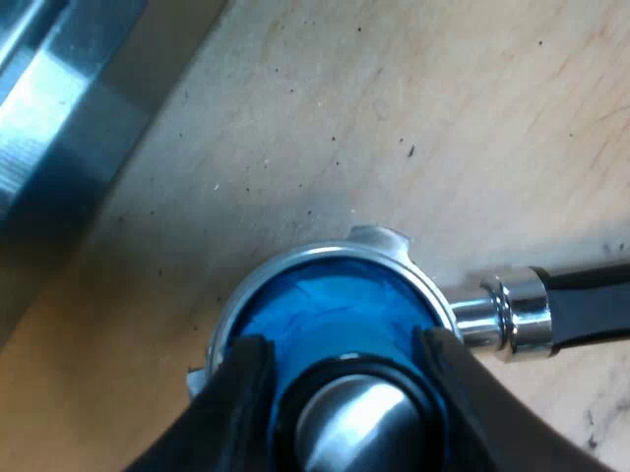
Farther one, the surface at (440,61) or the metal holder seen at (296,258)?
the surface at (440,61)

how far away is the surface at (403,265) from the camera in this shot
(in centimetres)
14 centimeters

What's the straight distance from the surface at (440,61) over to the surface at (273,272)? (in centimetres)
9 centimeters

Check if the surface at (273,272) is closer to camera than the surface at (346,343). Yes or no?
no

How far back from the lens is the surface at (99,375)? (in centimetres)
16 centimeters

